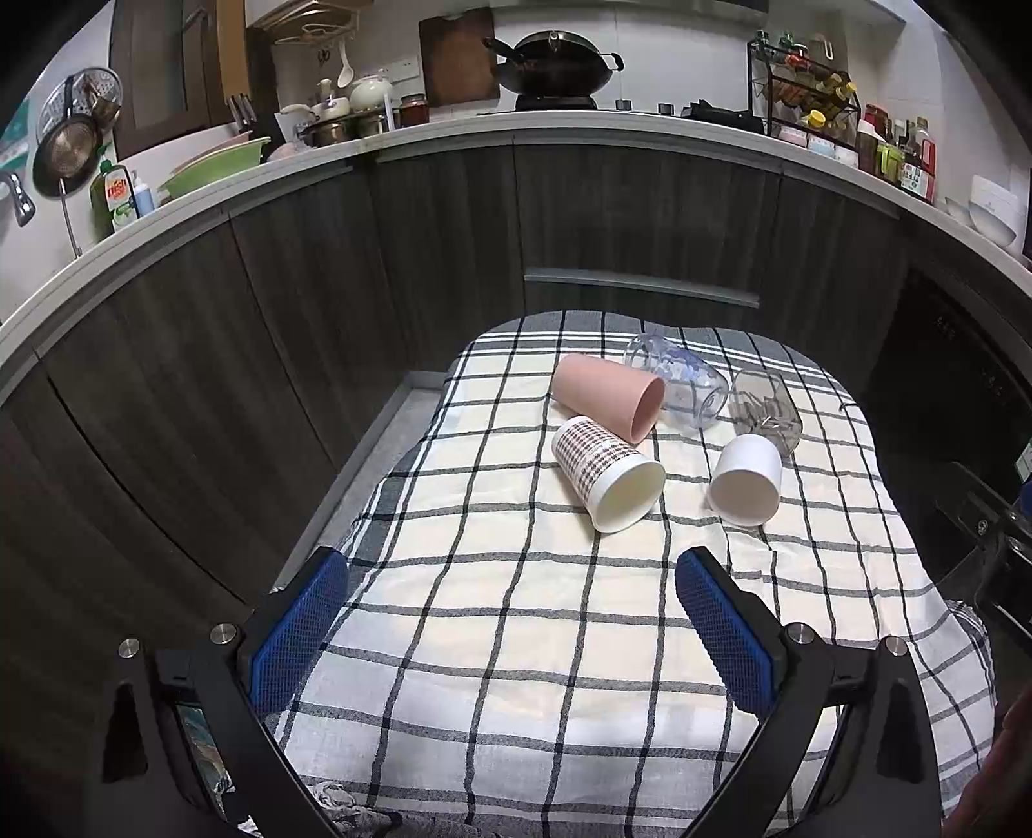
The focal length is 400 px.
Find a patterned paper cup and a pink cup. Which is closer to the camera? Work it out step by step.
Patterned paper cup: at (618, 481), depth ≈ 28.8 cm
Pink cup: at (621, 397), depth ≈ 36.3 cm
Depths: 28.8 < 36.3
Closer to the camera: patterned paper cup
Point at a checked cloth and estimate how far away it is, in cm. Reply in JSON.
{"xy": [514, 670], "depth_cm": 24.4}
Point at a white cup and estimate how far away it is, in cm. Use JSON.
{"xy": [747, 476], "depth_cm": 28.3}
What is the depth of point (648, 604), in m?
0.272
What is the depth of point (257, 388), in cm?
62.1
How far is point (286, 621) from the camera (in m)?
0.071
